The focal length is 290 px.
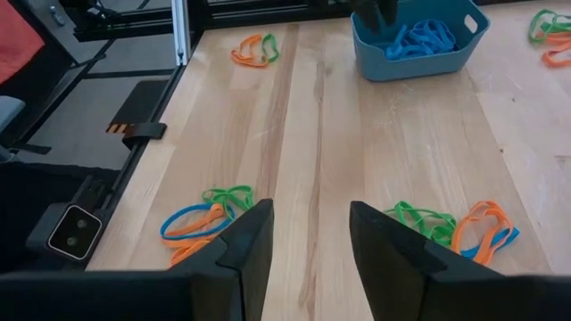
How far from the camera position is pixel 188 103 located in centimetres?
42.1

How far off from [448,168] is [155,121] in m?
0.373

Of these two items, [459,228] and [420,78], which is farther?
[420,78]

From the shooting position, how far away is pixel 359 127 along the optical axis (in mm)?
345

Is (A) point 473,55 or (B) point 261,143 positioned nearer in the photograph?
(B) point 261,143

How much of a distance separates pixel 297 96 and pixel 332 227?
7.71 inches

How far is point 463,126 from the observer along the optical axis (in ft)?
1.061

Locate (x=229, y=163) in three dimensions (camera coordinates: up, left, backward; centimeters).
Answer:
(-0.2, 6.7, -34.2)

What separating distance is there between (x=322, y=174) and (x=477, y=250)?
154 millimetres

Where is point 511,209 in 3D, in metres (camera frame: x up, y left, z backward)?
(-0.044, -0.205, -0.260)

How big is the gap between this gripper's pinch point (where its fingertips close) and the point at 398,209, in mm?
183

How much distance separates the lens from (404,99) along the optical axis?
0.362m

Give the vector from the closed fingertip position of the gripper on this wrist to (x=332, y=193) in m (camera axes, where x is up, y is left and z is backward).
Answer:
(-0.015, -0.037, -0.188)

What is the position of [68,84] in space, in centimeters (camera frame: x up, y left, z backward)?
(54.5, 153.5, -201.0)

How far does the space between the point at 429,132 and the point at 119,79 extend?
2152 millimetres

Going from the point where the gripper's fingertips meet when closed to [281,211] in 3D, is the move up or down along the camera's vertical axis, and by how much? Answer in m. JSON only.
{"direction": "down", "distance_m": 0.032}

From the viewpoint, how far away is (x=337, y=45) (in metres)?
0.455

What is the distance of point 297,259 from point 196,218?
11.7cm

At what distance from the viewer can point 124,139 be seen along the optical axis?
388mm

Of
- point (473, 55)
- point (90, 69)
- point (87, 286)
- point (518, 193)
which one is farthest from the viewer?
point (90, 69)

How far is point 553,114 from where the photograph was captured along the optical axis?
0.315 meters

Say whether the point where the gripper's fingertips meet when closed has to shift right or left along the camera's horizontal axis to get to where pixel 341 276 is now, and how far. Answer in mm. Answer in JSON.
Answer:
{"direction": "right", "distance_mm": 37}

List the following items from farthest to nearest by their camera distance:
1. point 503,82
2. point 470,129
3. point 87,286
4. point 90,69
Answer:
point 90,69
point 503,82
point 470,129
point 87,286

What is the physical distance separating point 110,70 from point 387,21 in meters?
2.266

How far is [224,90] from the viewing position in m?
0.428

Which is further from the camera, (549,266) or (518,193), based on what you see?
(518,193)

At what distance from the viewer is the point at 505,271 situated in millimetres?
231
